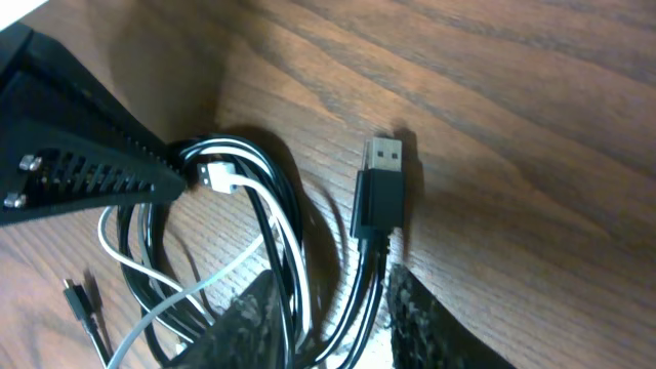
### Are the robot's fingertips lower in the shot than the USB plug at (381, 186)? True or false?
true

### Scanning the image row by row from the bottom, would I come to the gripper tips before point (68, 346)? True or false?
false

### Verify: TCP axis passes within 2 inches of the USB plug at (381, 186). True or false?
true

